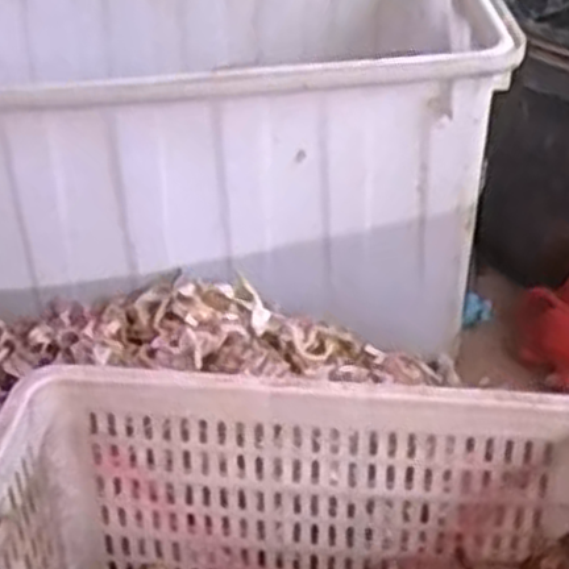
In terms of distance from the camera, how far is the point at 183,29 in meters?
1.576

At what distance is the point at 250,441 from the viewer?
93.3cm

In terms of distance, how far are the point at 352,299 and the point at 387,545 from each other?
361mm

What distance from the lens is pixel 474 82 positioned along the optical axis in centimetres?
111.6

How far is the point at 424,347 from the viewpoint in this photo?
1.323 m

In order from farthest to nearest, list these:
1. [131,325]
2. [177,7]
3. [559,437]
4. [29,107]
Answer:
[177,7], [131,325], [29,107], [559,437]

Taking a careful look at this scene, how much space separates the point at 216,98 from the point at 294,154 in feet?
0.379

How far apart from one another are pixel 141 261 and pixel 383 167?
29.8 cm

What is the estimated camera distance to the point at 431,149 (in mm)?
1166

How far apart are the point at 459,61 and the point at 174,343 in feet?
1.417

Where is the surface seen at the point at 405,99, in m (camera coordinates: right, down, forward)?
(0.132, -0.202, 1.120)

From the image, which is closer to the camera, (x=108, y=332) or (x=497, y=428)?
(x=497, y=428)

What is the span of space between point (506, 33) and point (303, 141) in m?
0.258

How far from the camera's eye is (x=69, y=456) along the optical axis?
37.59 inches

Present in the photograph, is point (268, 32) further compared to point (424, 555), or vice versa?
point (268, 32)

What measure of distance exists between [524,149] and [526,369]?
29.3 cm

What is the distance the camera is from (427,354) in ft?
4.355

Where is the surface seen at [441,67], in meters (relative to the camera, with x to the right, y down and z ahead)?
(0.168, -0.231, 1.095)

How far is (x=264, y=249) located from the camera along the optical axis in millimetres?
1206

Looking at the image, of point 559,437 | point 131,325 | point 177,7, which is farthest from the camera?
point 177,7

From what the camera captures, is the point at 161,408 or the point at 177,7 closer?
the point at 161,408

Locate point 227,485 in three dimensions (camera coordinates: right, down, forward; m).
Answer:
(-0.052, 0.184, 0.963)

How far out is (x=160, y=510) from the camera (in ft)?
3.272
